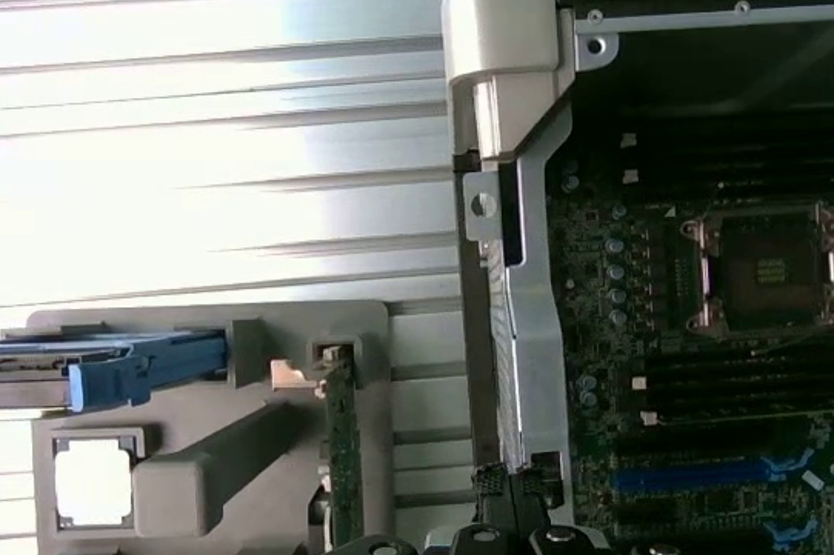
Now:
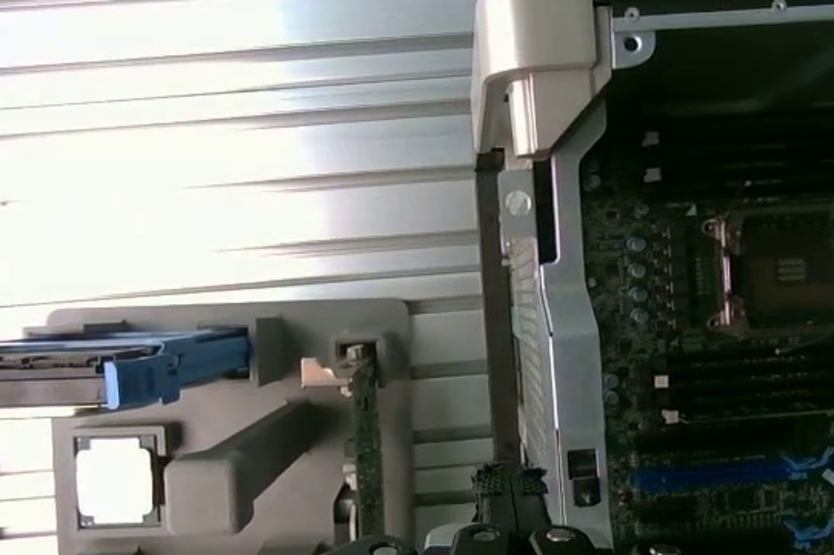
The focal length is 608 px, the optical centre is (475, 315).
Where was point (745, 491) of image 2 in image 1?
[724, 492]
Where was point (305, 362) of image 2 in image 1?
[275, 364]
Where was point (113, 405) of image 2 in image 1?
[77, 407]
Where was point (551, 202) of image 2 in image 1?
[517, 204]
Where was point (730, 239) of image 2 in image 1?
[708, 240]
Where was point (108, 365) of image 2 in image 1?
[73, 367]
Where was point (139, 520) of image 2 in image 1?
[117, 521]
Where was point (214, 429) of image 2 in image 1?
[194, 430]
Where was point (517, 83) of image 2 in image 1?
[482, 86]
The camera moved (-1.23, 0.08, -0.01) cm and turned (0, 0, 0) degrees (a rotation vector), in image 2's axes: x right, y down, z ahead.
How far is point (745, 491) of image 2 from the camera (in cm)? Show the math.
Match in image 1: (724, 492)
Lens distortion: small
Corrected for the turn = (724, 492) rotated by (0, 0, 0) degrees = (724, 492)
Disparity in x = 724 - 745 = -21 px
Pixels from centre = 724 - 475 = 249 px
Depth = (focal length · move right - pixels from centre · move ahead) / disparity = (608 · (-1.23) - 249 · (-0.01)) / (-21) = (-747.84 - (-2.49)) / (-21) = -745.35 / (-21) = 35.5 cm
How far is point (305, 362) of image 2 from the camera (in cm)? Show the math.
Match in image 1: (275, 364)
Lens distortion: small
Corrected for the turn = (275, 364) rotated by (0, 0, 0) degrees = (275, 364)
Disparity in x = 275 - 305 = -30 px
Pixels from centre = 275 - 475 = -200 px
Depth = (focal length · move right - pixels from centre · move ahead) / disparity = (608 · (-1.23) - (-200) · (-0.01)) / (-30) = (-747.84 - 2) / (-30) = -749.84 / (-30) = 25.0 cm
